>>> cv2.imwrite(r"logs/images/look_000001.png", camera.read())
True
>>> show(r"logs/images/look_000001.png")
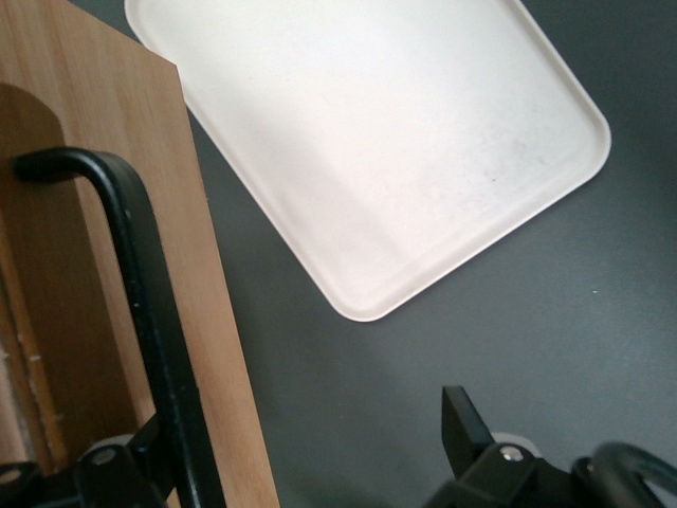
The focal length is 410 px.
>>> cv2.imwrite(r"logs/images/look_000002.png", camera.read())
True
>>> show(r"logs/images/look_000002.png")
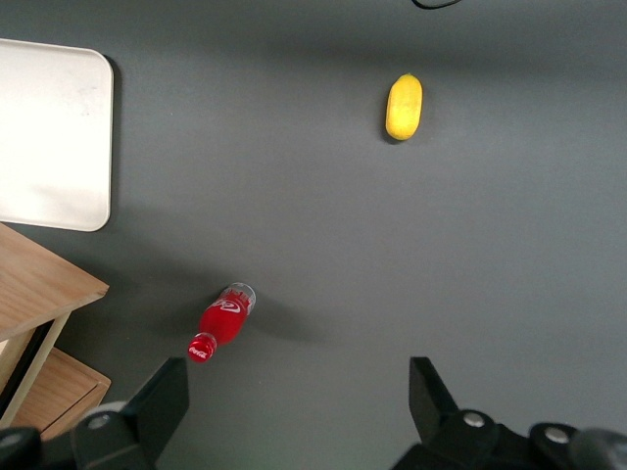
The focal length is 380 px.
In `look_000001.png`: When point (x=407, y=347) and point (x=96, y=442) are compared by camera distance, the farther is point (x=407, y=347).
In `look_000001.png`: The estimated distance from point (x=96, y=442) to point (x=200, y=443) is 0.032 meters.
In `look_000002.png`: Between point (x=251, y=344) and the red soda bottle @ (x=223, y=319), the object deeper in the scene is point (x=251, y=344).
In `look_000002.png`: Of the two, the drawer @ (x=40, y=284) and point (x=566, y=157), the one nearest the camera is the drawer @ (x=40, y=284).
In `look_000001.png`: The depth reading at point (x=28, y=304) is 0.111 meters.
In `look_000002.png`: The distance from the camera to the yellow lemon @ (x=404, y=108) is 0.510 meters.
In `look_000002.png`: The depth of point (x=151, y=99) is 0.559 meters.
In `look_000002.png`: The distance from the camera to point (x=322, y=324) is 0.613 meters.
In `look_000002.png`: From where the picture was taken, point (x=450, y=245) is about 0.589 meters away.
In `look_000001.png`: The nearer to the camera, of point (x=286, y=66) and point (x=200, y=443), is point (x=200, y=443).
